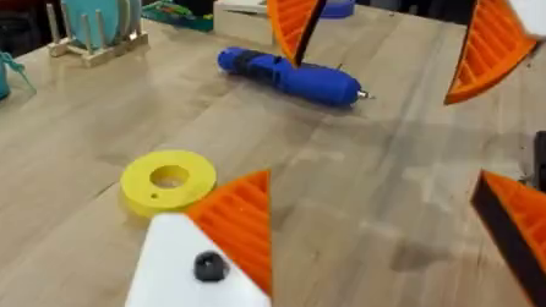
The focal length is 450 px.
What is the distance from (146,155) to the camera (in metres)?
0.447

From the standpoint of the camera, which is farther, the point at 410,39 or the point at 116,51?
the point at 410,39

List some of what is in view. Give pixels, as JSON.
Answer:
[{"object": "screwdriver", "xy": [290, 75]}]

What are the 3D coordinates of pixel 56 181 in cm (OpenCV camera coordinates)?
(-21.0, 2.7, 43.1)

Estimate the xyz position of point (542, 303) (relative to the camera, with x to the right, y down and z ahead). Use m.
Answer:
(0.099, 0.055, 0.164)

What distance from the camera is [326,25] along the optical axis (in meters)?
0.847

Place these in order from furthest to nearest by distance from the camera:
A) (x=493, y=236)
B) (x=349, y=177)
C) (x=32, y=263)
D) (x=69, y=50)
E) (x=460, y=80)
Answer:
(x=69, y=50) > (x=349, y=177) > (x=32, y=263) > (x=460, y=80) > (x=493, y=236)

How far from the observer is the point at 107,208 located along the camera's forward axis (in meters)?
0.405

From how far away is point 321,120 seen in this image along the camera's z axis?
1.828ft

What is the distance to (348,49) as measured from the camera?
75.7cm

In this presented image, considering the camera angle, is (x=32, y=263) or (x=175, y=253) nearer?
(x=175, y=253)

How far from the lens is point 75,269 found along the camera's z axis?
0.346 metres

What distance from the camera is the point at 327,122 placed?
0.555 m

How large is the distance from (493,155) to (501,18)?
0.967 ft

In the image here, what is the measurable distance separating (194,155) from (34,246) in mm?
163

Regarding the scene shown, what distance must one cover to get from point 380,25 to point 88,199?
65.9cm

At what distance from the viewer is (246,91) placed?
0.609 meters

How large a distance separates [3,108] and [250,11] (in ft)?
1.278
